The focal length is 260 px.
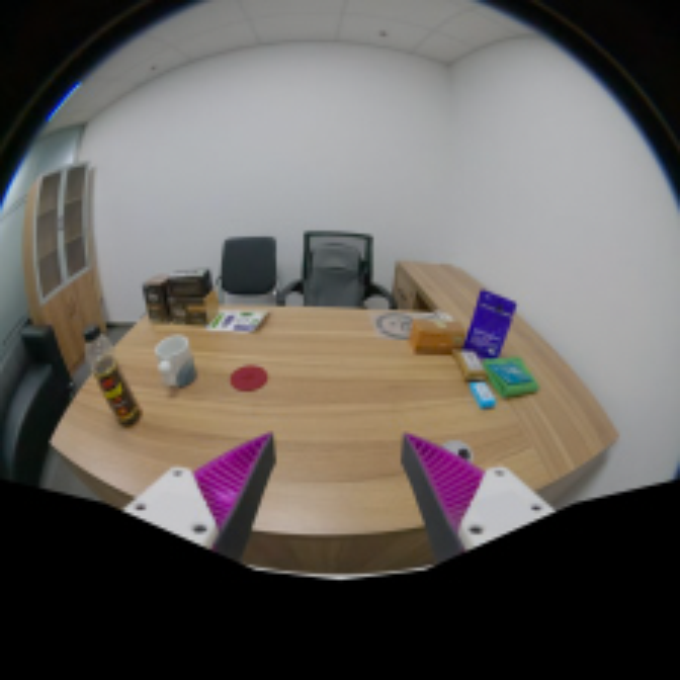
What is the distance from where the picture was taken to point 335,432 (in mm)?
483

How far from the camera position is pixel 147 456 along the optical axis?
0.359 meters

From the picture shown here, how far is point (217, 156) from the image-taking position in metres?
1.416

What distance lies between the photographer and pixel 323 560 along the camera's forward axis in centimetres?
39.8

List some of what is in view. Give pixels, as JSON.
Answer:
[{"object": "bottle", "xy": [116, 384]}]

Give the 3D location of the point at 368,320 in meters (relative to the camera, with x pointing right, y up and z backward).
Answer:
(0.091, 0.061, -0.886)

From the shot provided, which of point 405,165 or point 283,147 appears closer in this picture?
point 283,147

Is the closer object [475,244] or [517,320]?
[517,320]

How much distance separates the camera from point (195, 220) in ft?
5.389

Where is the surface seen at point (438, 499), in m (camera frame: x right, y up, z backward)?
(0.036, -0.059, -0.080)

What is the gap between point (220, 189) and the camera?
5.103 feet

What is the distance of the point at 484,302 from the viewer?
0.700 meters

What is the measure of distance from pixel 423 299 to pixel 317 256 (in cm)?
64.4

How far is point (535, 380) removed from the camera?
60.1cm

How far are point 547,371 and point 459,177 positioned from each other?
4.909ft

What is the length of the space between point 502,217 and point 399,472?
4.517 ft

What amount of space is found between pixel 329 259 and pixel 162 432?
1.251 m
